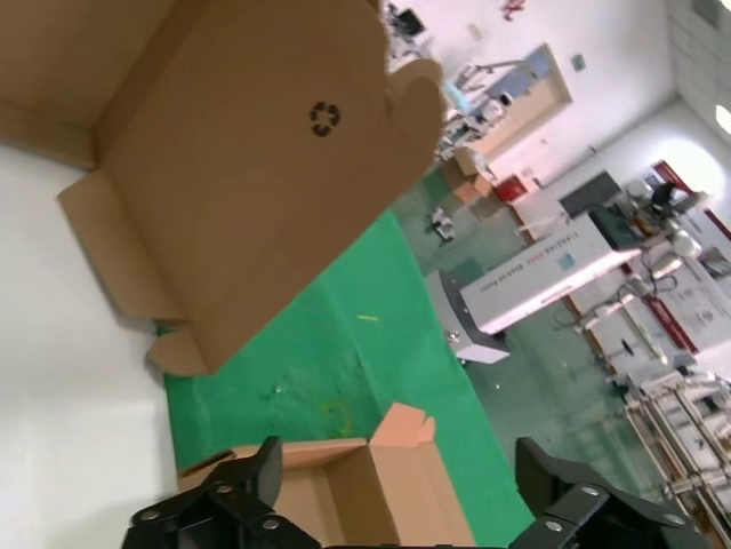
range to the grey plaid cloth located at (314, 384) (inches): not in frame
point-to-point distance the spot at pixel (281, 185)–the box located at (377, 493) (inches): 11.3
